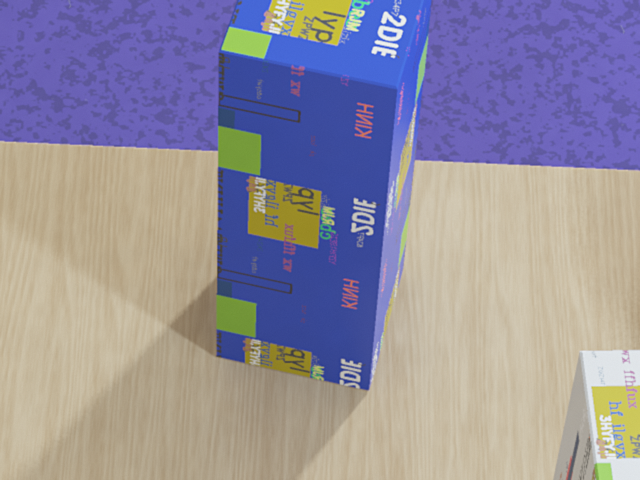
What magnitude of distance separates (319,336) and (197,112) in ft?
3.49

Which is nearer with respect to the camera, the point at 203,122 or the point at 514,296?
the point at 514,296

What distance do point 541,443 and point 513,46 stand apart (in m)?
1.13

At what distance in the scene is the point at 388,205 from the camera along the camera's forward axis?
3.269 feet

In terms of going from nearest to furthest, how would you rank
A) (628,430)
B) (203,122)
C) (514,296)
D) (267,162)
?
(628,430), (267,162), (514,296), (203,122)

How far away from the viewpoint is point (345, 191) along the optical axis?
3.241ft

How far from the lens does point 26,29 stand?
85.32 inches

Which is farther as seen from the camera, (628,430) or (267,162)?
(267,162)

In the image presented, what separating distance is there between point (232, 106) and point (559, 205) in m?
0.24

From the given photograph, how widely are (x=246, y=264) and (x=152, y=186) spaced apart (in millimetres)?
129

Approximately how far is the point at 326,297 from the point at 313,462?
0.244 ft

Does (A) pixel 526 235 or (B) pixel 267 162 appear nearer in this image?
(B) pixel 267 162

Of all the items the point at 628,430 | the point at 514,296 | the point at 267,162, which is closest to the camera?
the point at 628,430

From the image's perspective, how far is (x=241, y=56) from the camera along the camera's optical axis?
0.94 m

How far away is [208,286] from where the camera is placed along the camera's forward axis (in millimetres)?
1123

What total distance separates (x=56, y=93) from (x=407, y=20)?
3.935ft

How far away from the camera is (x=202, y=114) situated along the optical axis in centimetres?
211.7

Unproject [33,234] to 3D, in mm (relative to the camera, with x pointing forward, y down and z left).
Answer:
(1137, -2, 129)

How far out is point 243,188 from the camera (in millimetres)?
1002

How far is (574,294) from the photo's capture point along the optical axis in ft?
3.70

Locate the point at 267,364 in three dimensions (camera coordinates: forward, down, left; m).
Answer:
(1.095, 0.054, 0.023)

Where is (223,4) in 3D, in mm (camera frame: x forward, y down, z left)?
(2193, -204, 84)

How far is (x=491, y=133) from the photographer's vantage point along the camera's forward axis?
2.12 metres
